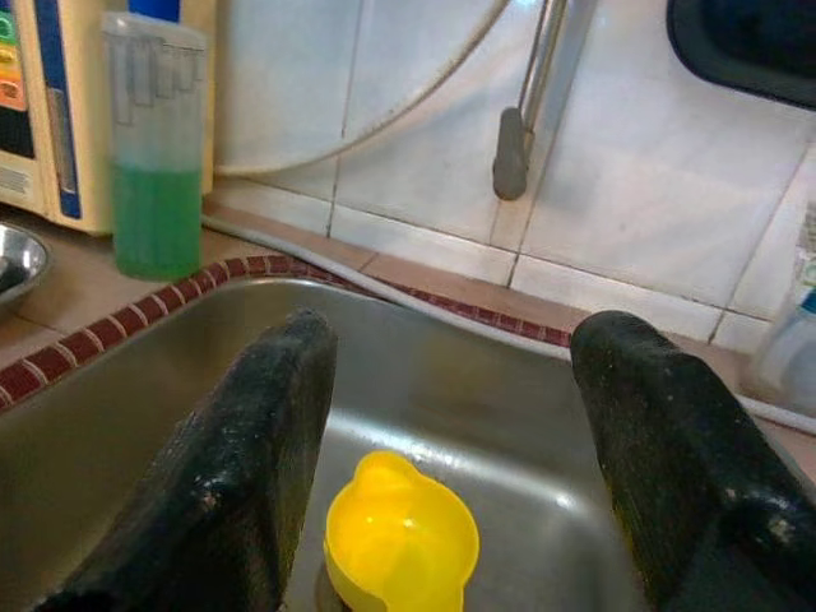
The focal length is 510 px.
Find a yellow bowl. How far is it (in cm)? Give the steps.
Pixel: (400, 545)
Opposite edges: (327, 531), (477, 531)
Size in pixels = 477 - 327 = 150 px
Real size: about 10.7 cm
Distance from the camera = focal length * real size / size in pixels = 510 * 10.7 / 150 = 36.4 cm
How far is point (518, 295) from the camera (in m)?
0.490
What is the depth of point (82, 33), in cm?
32.2
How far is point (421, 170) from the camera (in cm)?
48.2
